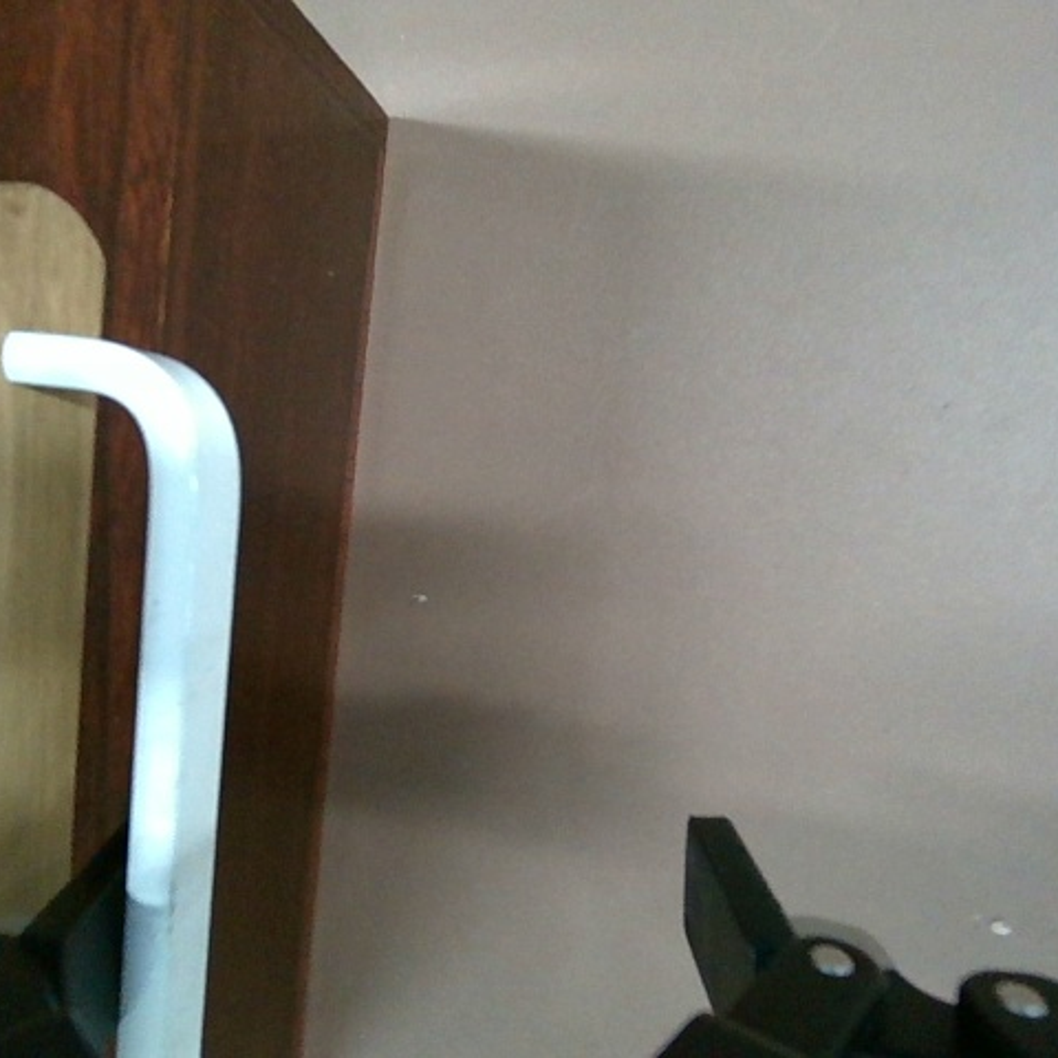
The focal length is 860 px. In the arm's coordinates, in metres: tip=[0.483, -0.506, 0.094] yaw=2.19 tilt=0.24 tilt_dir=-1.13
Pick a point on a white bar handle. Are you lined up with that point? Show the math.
White bar handle: at (184, 419)
Spot straight below the gripper: (535, 720)
Offset right in the image: about -0.019 m
Offset up in the image: about 0.081 m
Image right, in the arm's axes = (cos(yaw), sin(yaw)) = (cos(2.19), sin(2.19)) = (-0.580, 0.814)
Image up, in the arm's axes = (-sin(yaw), cos(yaw)) = (-0.814, -0.580)
Move = offset right * image right + offset up * image up = -0.019 * (-0.580, 0.814) + 0.081 * (-0.814, -0.580) = (-0.055, -0.062) m
New position = tip + move = (0.483, -0.506) + (-0.055, -0.062) = (0.428, -0.568) m
Distance to move = sqrt((-0.055)^2 + (-0.062)^2) = 0.083 m
Lined up (within 0.02 m)? 0.083 >= 0.02, so no
